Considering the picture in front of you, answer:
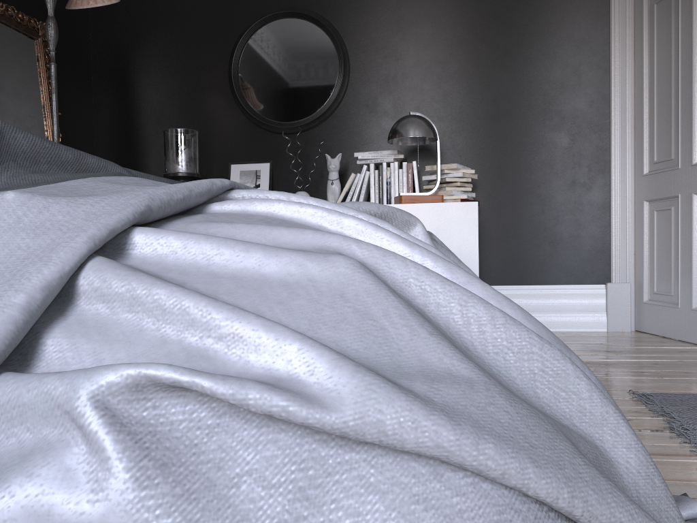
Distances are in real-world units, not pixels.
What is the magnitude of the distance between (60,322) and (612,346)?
354cm

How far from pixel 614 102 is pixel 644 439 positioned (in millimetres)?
2971

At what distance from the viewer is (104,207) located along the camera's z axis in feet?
2.22

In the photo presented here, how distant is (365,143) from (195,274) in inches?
155

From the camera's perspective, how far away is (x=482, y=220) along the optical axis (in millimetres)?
4335

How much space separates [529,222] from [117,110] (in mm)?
3259

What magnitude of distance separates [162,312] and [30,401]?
13cm

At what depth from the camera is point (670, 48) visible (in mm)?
3782

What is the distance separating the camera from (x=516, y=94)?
14.0 feet

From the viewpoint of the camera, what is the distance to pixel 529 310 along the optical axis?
4291mm

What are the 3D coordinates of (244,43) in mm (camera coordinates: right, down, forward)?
(-781, -1715, 4509)

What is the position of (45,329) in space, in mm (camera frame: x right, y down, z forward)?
(-277, 52, 552)

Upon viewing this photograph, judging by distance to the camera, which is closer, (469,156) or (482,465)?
(482,465)

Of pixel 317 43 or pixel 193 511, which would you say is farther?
pixel 317 43

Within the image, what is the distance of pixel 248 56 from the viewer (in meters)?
4.52

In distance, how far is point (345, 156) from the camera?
4471 millimetres

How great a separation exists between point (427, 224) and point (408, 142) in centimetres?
63

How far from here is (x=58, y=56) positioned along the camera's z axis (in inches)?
171

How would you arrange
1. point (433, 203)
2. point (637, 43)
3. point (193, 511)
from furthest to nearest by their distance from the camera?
point (637, 43)
point (433, 203)
point (193, 511)

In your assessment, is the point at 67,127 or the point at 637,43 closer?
the point at 637,43

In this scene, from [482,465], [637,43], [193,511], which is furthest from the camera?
[637,43]

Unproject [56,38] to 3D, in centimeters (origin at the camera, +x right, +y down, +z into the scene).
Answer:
(-156, -126, 323)

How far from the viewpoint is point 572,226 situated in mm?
4241
